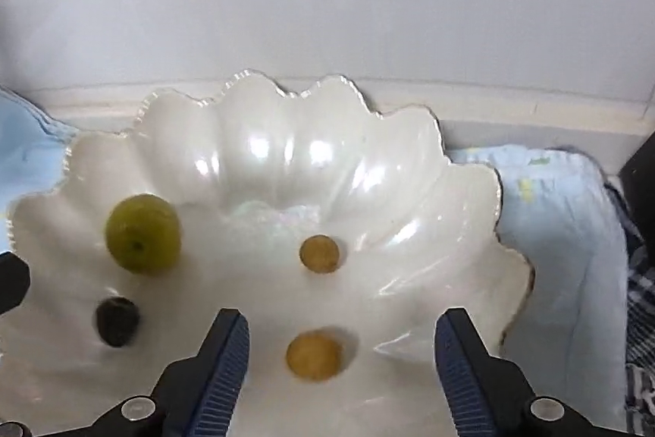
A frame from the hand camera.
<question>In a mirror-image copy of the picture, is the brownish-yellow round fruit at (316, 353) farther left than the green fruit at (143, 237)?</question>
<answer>Yes</answer>
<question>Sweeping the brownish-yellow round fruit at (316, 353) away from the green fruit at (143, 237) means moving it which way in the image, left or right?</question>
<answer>Right</answer>
